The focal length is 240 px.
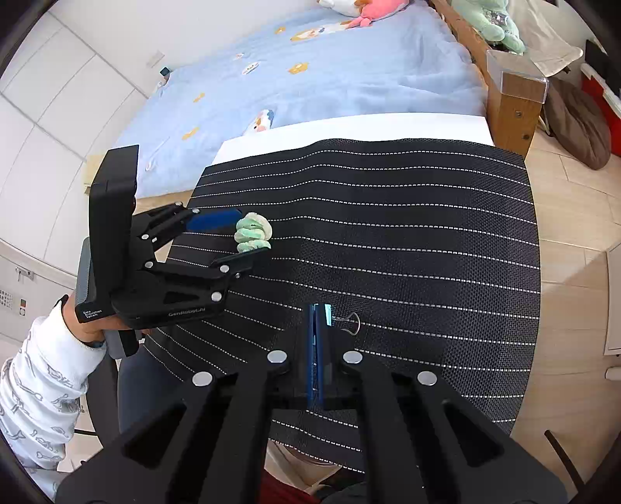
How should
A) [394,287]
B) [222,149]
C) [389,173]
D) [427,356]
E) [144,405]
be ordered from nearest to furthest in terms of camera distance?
1. [427,356]
2. [394,287]
3. [389,173]
4. [144,405]
5. [222,149]

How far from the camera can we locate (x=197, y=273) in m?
0.163

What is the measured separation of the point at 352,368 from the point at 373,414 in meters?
0.022

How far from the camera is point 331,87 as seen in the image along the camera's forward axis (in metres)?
0.368

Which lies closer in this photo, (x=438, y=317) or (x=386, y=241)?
(x=438, y=317)

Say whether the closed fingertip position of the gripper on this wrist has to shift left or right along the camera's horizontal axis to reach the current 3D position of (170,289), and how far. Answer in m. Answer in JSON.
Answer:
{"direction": "left", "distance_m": 0.100}

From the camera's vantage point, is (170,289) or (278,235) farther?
(278,235)

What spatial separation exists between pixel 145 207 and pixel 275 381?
1.105 metres

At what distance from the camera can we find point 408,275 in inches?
6.51

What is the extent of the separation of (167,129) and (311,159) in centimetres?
92.5

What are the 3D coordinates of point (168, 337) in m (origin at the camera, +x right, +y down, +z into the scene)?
(-0.179, 0.108, 0.250)

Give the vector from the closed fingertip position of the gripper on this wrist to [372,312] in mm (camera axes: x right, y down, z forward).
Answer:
(45, 8, 38)

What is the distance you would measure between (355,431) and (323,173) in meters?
0.230

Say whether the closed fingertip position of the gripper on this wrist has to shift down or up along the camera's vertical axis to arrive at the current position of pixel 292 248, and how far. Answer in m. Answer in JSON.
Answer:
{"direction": "up", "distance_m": 0.039}

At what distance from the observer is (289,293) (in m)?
0.198

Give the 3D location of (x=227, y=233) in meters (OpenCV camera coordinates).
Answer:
(-0.095, -0.021, 0.264)

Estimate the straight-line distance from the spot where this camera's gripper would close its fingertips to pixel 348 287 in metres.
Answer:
0.061

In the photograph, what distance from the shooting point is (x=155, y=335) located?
26.2 cm

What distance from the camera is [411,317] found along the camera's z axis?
0.154m

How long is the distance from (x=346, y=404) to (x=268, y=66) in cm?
89.5

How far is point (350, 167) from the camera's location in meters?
0.222

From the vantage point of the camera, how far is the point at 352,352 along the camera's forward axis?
0.081 meters

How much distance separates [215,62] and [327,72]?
1056mm

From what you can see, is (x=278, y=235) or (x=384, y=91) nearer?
(x=278, y=235)

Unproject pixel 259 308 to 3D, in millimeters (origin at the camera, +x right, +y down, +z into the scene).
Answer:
(-45, 51, 208)

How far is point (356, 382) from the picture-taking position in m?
0.070

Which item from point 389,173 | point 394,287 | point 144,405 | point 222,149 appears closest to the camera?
point 394,287
